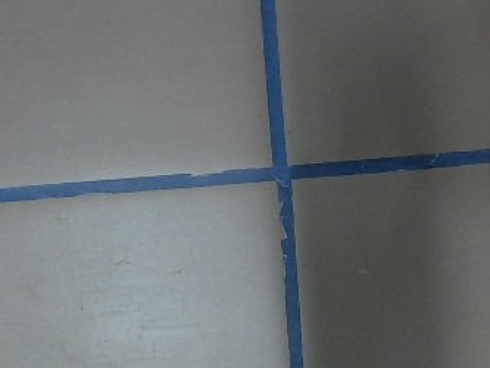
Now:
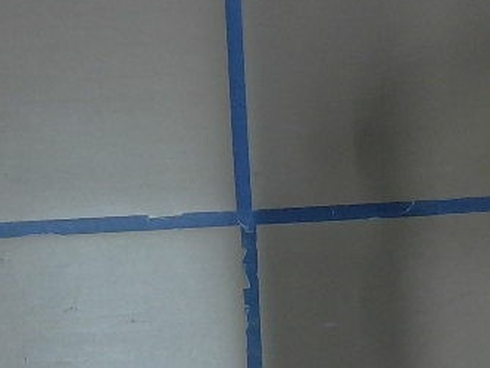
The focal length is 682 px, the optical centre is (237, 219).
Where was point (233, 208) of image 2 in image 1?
[269, 164]
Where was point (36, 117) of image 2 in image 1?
[87, 85]
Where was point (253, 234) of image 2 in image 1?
[289, 189]
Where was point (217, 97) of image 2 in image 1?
[252, 62]
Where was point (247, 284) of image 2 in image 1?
[284, 235]
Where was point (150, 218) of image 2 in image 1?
[193, 176]
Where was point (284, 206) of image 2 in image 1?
[317, 161]
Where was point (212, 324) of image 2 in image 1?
[252, 273]
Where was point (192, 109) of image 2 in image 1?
[229, 73]
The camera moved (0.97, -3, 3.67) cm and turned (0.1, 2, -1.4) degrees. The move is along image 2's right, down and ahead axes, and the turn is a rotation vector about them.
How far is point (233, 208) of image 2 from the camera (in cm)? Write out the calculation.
Match in image 1: (269, 164)
Lens distortion: small
Corrected for the turn = (269, 164) rotated by (-0.1, -2, 1.4) degrees = (246, 166)
Shift in y = 166 - 208 = -42 px
Pixels from centre = 166 - 219 = -53 px
Depth = (focal length * move down - pixels from centre * move ahead) / shift = (682 * (-3) - (-53) * 3.67) / (-42) = (-2046 - (-194.51)) / (-42) = -1851.49 / (-42) = 44.1 cm
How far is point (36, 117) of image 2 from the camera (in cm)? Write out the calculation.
Match in image 1: (87, 85)
Lens distortion: small
Corrected for the turn = (87, 85) rotated by (-0.1, -2, 1.4) degrees = (65, 81)
Shift in y = 81 - 117 = -36 px
Pixels from centre = 81 - 219 = -138 px
Depth = (focal length * move down - pixels from centre * move ahead) / shift = (682 * (-3) - (-138) * 3.67) / (-36) = (-2046 - (-506.46)) / (-36) = -1539.54 / (-36) = 42.8 cm
